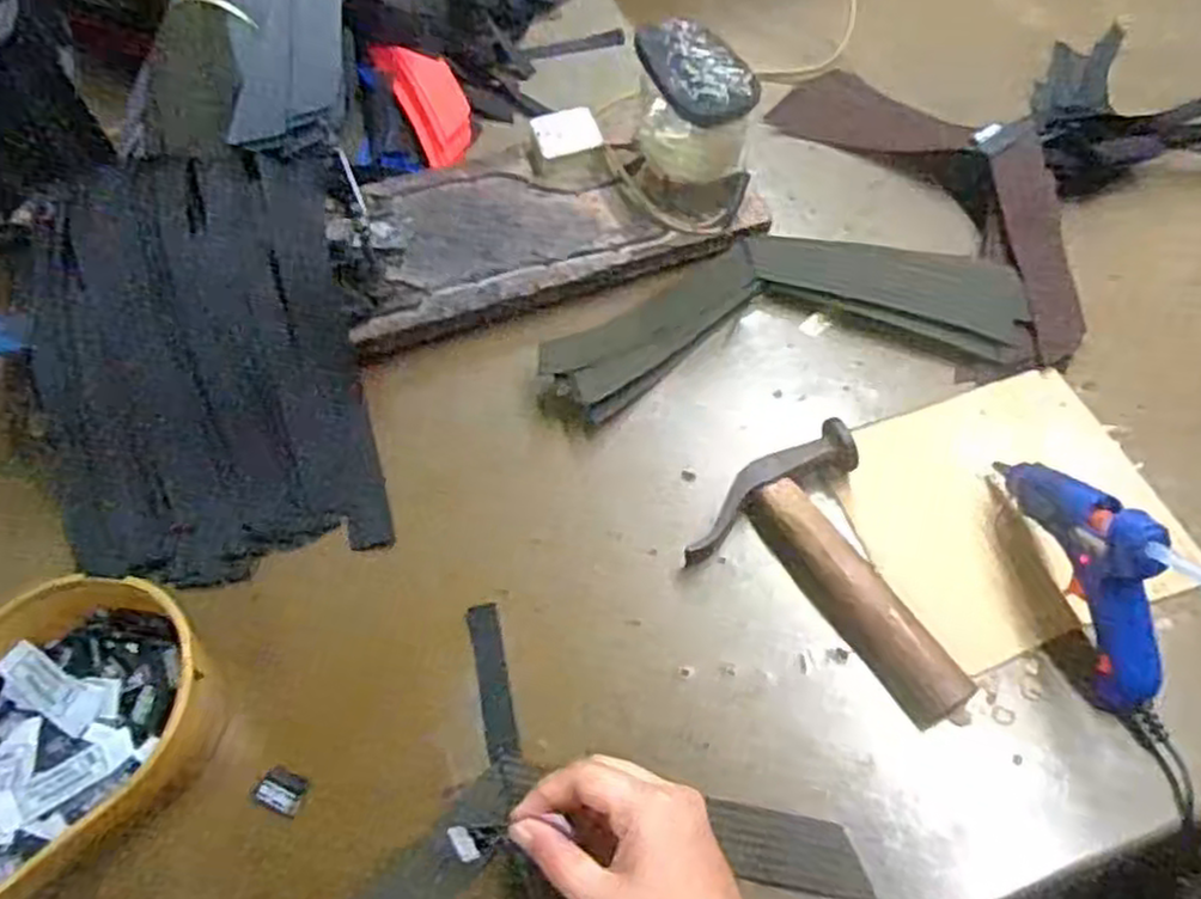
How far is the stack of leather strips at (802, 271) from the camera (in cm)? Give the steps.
Edges: (537, 350), (1022, 283)
Physical span ~ 32.4 cm
Apparent span = sqrt((1022 - 537)**2 + (350 - 283)**2) = 490 px
Focal length ~ 870 px
Distance from the camera = focal length * physical span / apparent span = 870 * 32.4 / 490 = 57.5 cm
